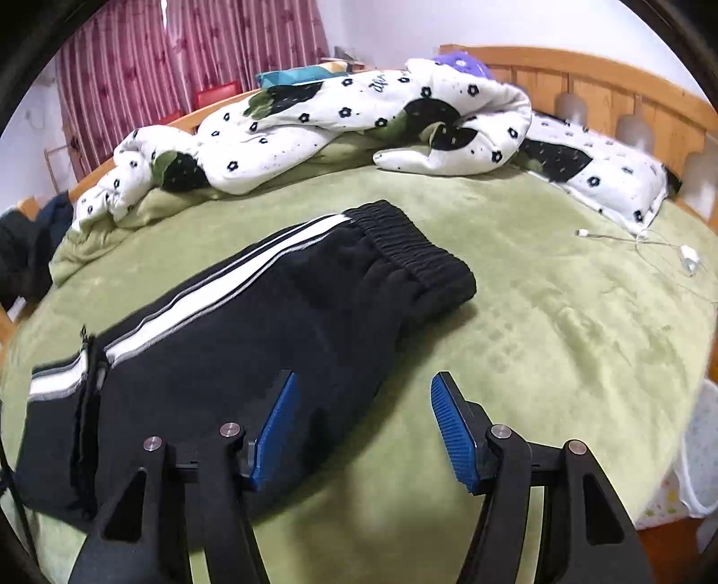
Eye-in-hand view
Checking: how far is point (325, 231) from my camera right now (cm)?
25.0 centimeters.

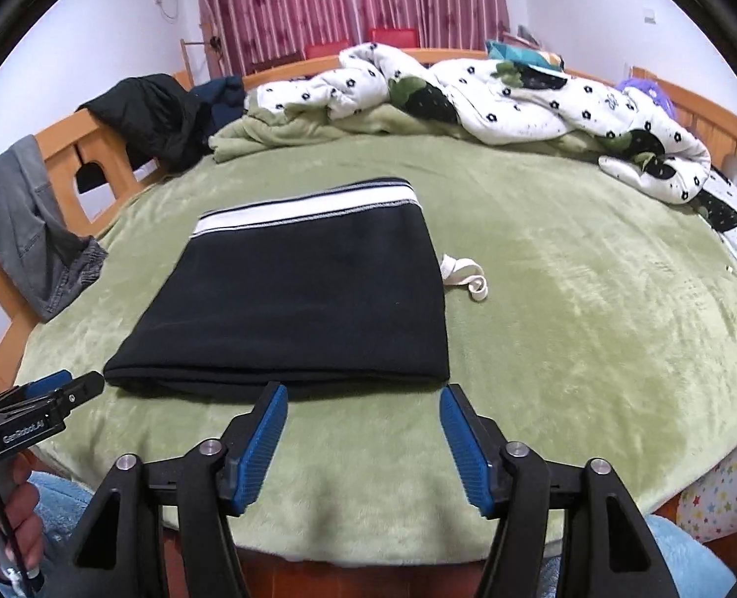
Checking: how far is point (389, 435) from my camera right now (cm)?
20.0 centimeters.

